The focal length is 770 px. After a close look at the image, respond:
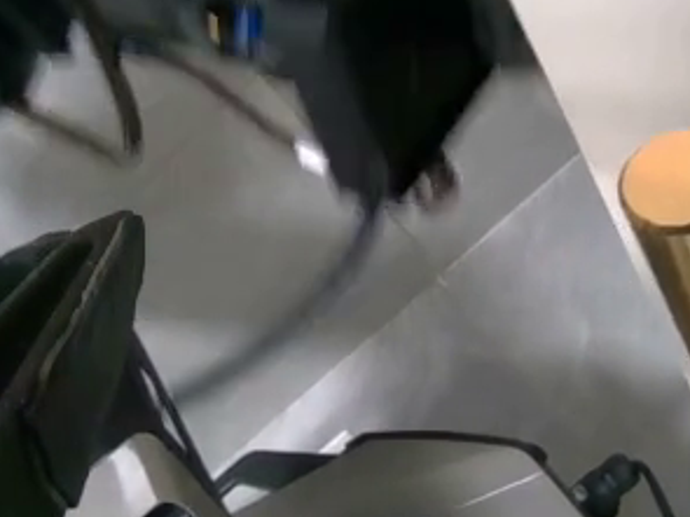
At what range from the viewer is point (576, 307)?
2.730 feet

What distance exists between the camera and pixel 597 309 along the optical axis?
2.683ft

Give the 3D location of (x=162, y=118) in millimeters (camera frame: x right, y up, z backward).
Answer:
(-152, 118, -652)

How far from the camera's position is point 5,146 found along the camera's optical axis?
23.80 inches

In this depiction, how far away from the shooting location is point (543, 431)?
78.8cm

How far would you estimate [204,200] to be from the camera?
707 millimetres

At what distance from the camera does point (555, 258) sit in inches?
34.39

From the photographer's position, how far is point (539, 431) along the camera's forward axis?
2.594ft

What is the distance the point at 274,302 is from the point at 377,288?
0.410 feet

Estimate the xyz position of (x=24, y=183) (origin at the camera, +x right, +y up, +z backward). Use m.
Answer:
(-0.253, 0.059, -0.622)

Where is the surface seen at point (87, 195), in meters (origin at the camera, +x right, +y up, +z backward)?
(-0.214, 0.053, -0.655)

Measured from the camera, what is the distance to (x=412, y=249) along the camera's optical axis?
2.870ft

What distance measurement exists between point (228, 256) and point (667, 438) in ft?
1.489

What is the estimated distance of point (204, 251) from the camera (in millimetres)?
732
